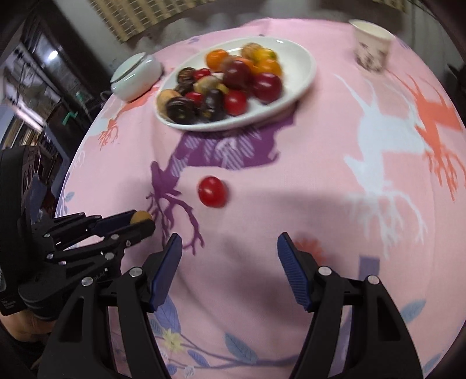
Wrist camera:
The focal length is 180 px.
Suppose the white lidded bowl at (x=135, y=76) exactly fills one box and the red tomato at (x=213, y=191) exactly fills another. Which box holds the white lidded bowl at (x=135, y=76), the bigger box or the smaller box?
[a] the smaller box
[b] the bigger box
b
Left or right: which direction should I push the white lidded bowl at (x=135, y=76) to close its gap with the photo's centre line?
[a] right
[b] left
a
